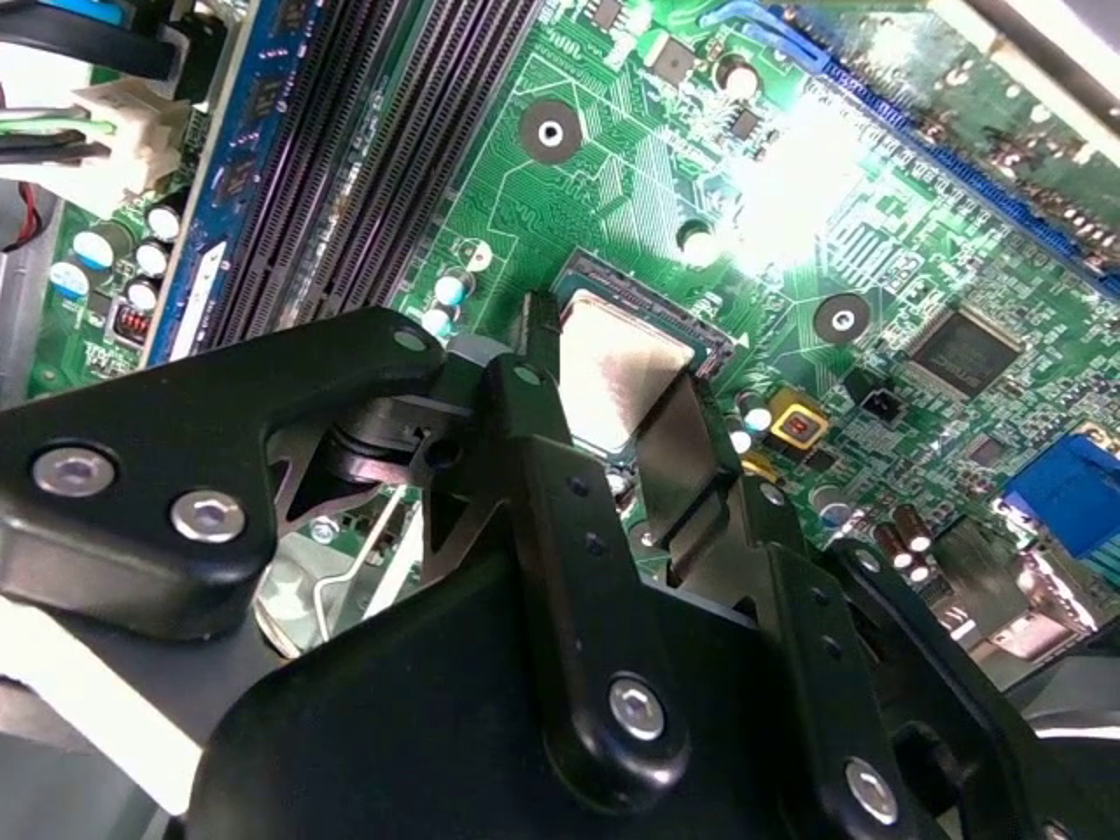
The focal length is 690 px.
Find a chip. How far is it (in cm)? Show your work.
Position in the image: (963, 350)
Endpoints: (938, 386), (986, 324)
Size in pixels = √((986 − 938)² + (386 − 324)²) = 78 px
Real size ≈ 1.7 cm
Depth = focal length × real size / size in pixels = 690 × 1.7 / 78 = 15.0 cm
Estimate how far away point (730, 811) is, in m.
0.067
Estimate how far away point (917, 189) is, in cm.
13.9
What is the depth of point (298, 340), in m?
0.096
